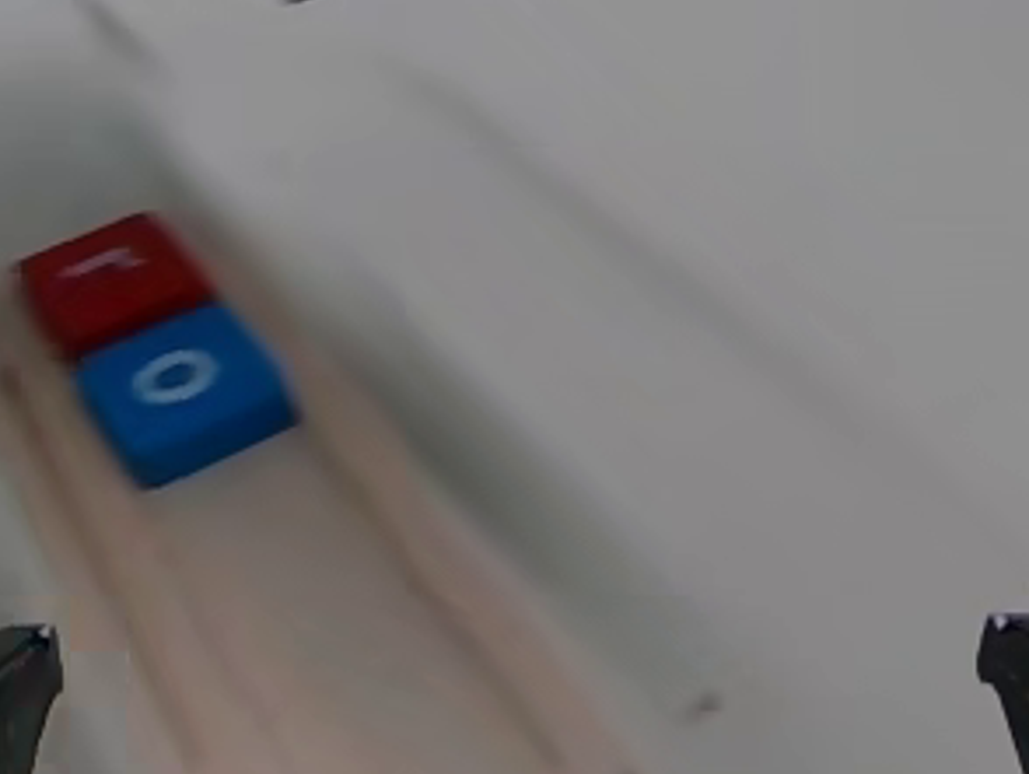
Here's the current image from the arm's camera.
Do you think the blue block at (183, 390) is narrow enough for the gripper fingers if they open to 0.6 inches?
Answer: No.
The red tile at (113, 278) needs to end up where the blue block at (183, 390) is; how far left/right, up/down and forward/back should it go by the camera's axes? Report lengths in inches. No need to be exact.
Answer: Right: 1 inch, down: 1 inch, back: 1 inch.
